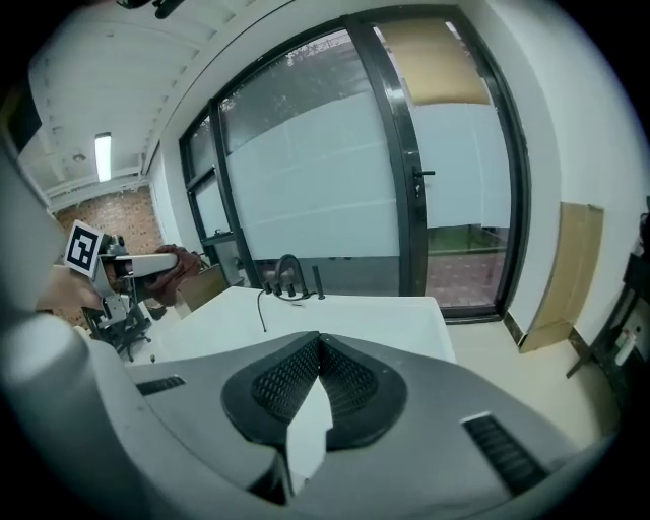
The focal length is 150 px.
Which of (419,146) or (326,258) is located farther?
(326,258)

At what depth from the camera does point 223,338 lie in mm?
934

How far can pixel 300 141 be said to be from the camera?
100.6 centimetres

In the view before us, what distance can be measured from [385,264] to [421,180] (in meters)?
0.66

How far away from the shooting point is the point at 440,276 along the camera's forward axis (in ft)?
3.23

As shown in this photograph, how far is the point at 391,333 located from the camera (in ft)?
2.25

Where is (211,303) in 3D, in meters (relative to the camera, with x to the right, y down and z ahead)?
(-0.850, 0.336, 0.997)

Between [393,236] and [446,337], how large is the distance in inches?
29.96

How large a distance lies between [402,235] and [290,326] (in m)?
0.96

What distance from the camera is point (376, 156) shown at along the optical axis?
34.47 inches

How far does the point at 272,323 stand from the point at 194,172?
7.329ft

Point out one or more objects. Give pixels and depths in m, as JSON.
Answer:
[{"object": "bathtub", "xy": [344, 310], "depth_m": 0.766}]

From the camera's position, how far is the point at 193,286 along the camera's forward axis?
1.11 metres

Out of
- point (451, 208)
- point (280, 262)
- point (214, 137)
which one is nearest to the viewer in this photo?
point (280, 262)

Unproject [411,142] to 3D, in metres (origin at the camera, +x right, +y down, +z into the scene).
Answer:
(0.537, -0.707, 0.721)

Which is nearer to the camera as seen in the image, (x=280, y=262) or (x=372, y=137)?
(x=280, y=262)

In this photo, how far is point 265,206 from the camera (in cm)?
135.5

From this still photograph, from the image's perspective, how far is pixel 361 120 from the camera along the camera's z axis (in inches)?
31.65
